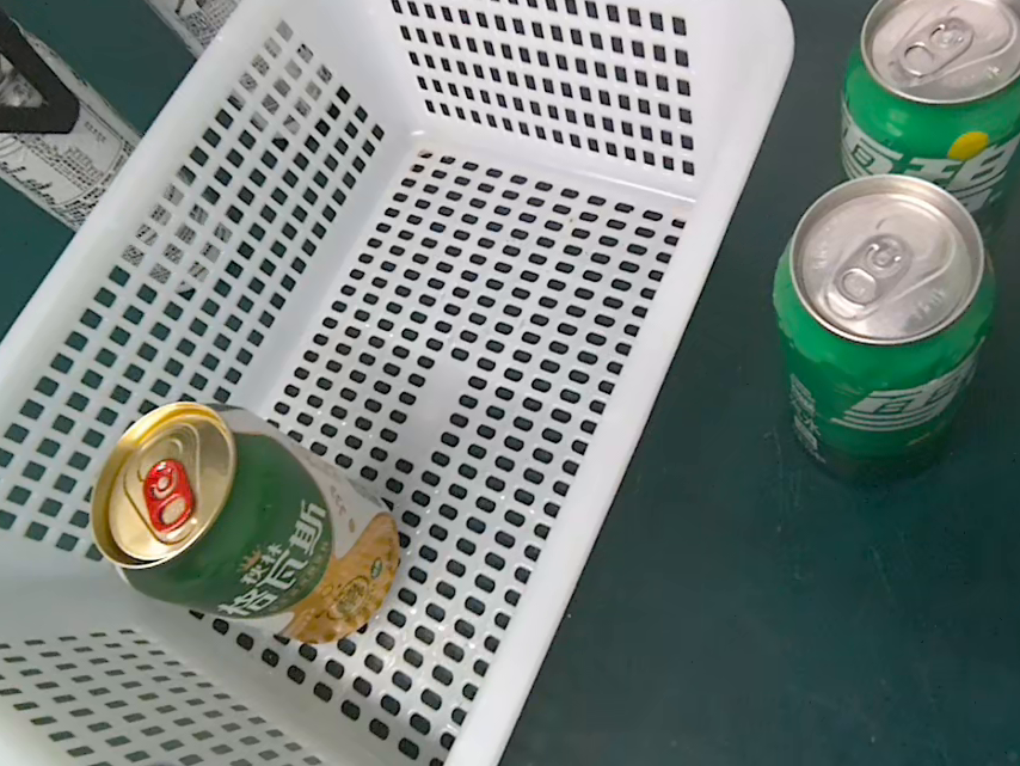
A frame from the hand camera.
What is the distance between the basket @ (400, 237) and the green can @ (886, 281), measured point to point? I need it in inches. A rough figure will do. ~11 inches
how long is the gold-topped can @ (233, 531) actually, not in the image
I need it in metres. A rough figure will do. ~0.12 metres
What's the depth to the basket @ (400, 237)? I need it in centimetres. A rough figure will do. ~45 centimetres
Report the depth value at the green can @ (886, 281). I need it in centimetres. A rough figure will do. ~25 centimetres
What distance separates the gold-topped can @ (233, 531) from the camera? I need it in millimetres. ~266 millimetres
